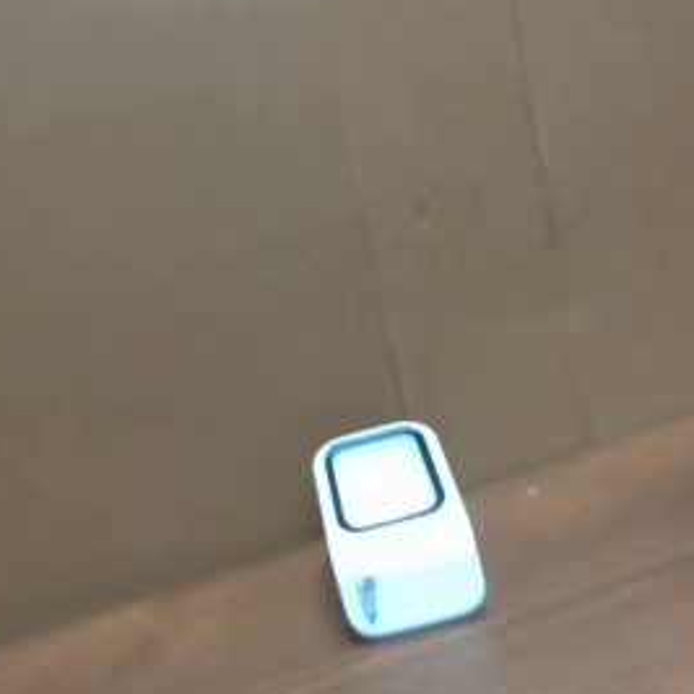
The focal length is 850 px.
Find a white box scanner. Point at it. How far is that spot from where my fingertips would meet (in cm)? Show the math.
Where the fingertips would meet: pixel (294, 603), depth ≈ 9.5 cm
White box scanner: pixel (406, 560), depth ≈ 52.0 cm
Ahead = object depth − fingertip depth = 52.0 − 9.5 = 42.5 cm
Right of the fingertips ≈ 6.5 cm
Down from the fingertips ≈ 12.3 cm
Total distance = √(ahead² + right² + down²) = √(42.5² + 6.5² + 12.3²) = 44.7 cm
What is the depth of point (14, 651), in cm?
62.8
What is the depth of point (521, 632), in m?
0.506
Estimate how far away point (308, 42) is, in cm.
59.4
